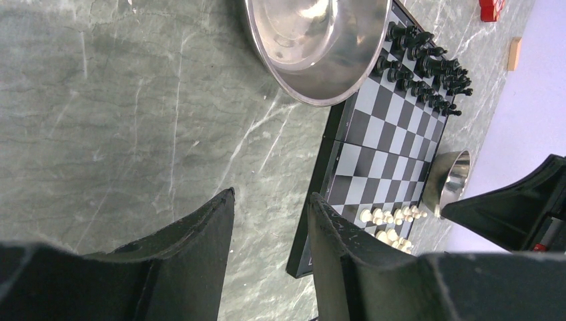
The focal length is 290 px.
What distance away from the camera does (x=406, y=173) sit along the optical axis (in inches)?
15.57

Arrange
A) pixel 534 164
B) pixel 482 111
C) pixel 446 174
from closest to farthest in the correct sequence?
pixel 446 174 < pixel 482 111 < pixel 534 164

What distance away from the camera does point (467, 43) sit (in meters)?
0.47

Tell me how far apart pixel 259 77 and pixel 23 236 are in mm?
161

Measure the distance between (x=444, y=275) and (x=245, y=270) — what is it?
9.49 inches

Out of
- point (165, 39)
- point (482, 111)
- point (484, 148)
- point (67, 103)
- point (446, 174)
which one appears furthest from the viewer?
point (484, 148)

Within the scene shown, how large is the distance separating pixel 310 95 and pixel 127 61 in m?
0.11

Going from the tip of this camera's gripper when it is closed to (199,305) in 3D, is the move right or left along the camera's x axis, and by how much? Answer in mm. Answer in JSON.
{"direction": "left", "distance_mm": 20}

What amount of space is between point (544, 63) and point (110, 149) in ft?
3.09

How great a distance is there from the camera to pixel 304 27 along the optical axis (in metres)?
0.22

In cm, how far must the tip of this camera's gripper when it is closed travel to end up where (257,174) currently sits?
8.3

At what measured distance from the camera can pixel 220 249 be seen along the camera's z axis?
0.12 metres

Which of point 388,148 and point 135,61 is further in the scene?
point 388,148

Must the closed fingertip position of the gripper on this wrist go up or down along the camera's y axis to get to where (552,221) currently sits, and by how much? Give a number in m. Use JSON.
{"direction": "down", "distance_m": 0.037}

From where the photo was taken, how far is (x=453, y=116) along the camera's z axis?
0.52m

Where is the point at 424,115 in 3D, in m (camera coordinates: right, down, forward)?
(0.192, -0.063, 0.386)

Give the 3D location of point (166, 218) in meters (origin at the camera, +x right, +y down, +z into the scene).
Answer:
(-0.075, 0.036, 0.187)

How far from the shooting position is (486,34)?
0.52 meters

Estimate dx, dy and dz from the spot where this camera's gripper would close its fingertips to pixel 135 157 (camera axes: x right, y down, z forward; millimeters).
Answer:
(-78, -20, 14)

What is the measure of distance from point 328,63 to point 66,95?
176 mm

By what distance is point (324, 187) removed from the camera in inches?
10.83

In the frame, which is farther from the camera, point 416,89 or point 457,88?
point 457,88

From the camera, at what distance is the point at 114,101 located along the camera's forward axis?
0.15 metres

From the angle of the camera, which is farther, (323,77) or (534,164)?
(534,164)

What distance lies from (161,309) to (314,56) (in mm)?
211

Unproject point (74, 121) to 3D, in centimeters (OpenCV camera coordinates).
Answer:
(-10.1, -2.0, 13.9)

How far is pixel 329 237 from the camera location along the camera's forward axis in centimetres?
8.8
